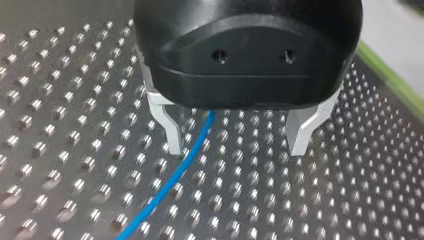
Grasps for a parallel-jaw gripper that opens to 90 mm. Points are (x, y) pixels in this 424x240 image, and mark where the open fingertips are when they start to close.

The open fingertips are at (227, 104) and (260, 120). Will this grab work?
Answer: No

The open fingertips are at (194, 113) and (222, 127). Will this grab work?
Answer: Yes

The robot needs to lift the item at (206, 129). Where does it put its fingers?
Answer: [[174, 122], [226, 157]]

